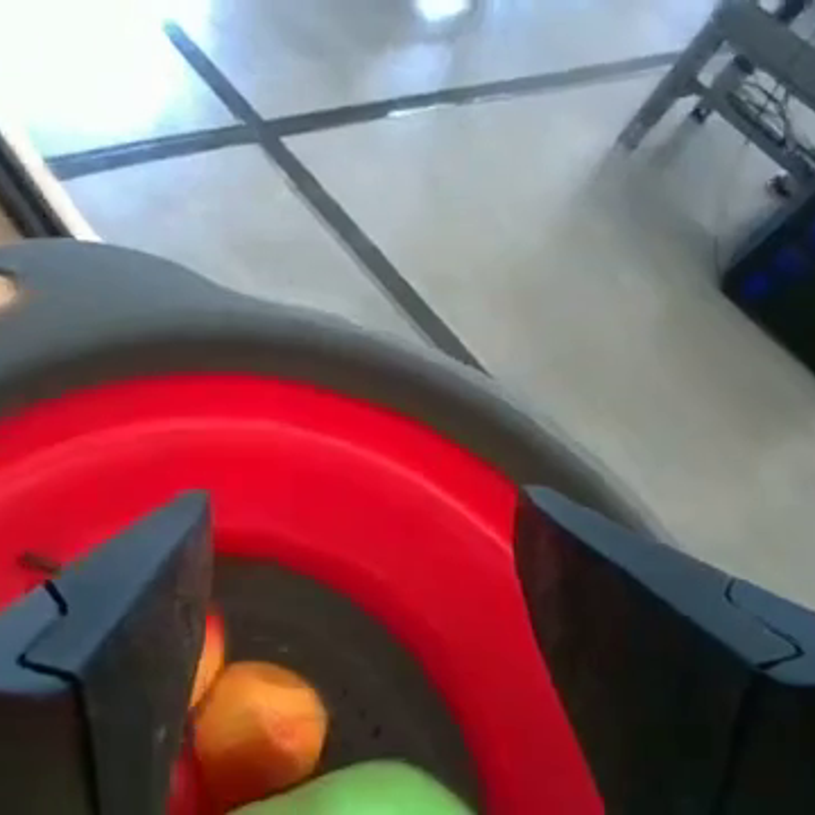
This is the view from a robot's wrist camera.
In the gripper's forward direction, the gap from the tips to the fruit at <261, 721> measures 3.5 centimetres.
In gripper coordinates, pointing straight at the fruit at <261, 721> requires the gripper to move down.
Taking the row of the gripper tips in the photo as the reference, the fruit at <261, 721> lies below it.
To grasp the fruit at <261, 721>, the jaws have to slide left.
